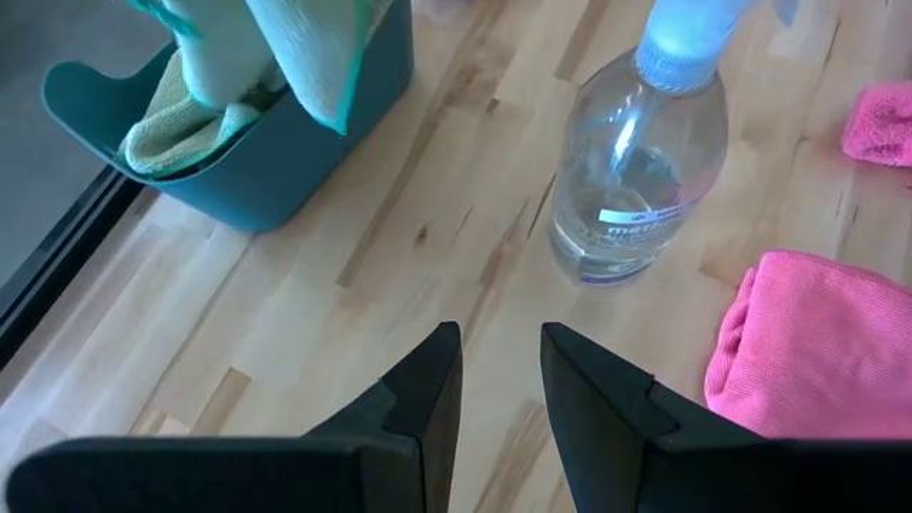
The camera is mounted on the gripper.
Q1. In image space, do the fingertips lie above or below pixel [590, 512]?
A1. above

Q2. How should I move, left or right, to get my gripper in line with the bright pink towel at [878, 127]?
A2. right

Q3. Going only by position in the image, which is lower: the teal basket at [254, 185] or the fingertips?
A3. the fingertips

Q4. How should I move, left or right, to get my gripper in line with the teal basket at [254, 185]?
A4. left

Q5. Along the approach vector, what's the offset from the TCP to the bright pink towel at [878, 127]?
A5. approx. 27.4cm

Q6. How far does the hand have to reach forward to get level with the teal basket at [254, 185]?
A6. approx. 24.2cm

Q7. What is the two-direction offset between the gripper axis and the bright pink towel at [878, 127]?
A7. right: 31.4cm, up: 3.2cm

